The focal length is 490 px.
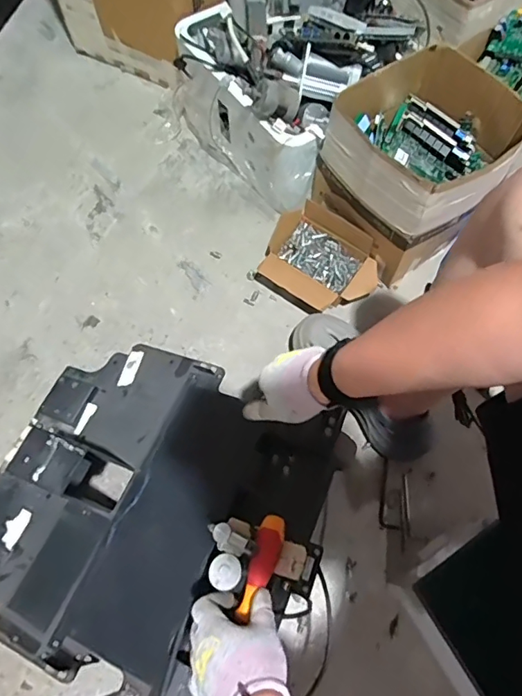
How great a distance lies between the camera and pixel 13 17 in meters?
1.204

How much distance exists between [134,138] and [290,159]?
423mm

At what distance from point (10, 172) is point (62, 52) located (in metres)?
0.338

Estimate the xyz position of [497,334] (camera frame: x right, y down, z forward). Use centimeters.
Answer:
(18.2, -1.1, 35.8)

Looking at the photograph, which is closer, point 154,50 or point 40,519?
point 40,519

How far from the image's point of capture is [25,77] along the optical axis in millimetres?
1156

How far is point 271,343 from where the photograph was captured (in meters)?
0.910

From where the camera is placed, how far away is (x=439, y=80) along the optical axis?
32.95 inches

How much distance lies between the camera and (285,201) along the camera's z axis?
0.993 meters

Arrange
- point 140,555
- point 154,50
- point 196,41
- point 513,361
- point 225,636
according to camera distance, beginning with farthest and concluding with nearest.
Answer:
point 154,50
point 196,41
point 140,555
point 225,636
point 513,361

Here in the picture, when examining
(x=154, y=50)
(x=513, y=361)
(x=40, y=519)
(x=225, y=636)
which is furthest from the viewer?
(x=154, y=50)

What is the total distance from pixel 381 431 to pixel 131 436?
0.392m

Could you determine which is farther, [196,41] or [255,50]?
[196,41]

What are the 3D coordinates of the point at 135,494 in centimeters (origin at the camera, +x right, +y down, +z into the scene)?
(-16.8, 20.0, 71.5)

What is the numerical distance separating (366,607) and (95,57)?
1.278m

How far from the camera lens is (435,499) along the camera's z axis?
0.832 meters

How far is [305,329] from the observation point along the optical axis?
0.843 meters

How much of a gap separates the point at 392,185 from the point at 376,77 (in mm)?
241

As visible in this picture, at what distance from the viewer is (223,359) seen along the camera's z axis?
2.946ft

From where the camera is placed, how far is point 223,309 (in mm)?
950

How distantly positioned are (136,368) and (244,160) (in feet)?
1.624

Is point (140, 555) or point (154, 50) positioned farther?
point (154, 50)

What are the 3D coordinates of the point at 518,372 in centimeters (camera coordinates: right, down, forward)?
(20.5, 1.9, 37.0)
